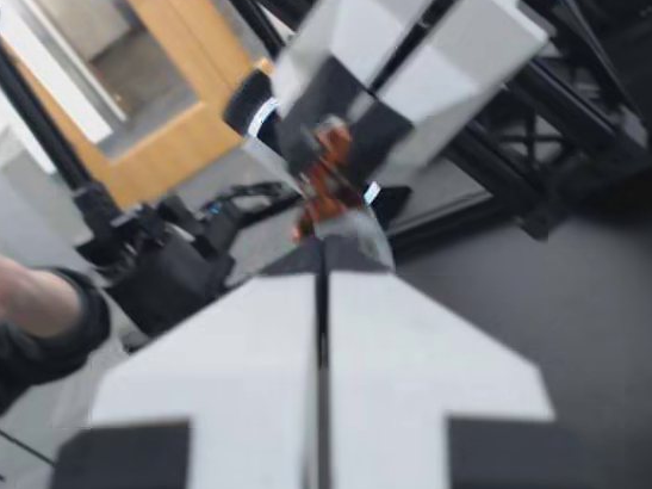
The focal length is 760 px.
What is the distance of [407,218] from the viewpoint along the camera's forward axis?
72.7 cm

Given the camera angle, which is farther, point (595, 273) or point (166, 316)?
point (166, 316)

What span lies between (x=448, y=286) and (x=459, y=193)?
14.5 centimetres

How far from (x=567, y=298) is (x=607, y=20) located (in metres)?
0.233

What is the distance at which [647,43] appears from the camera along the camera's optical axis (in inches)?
22.79

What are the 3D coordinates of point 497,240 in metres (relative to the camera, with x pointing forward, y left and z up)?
(0.610, -0.137, 0.003)

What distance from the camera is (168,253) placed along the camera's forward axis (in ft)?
2.748

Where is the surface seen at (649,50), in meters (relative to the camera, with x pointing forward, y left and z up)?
(0.579, -0.243, 0.146)

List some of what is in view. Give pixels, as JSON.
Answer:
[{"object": "orange twist", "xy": [323, 181]}]

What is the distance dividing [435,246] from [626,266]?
0.630ft

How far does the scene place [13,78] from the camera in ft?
2.271

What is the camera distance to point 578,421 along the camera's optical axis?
1.352 ft

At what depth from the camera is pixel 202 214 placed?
963 mm

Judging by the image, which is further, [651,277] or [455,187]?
[455,187]

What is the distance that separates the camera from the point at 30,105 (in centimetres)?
72.1

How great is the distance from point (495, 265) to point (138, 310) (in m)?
0.429

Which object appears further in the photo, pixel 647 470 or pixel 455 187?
pixel 455 187

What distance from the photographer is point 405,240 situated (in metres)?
0.696
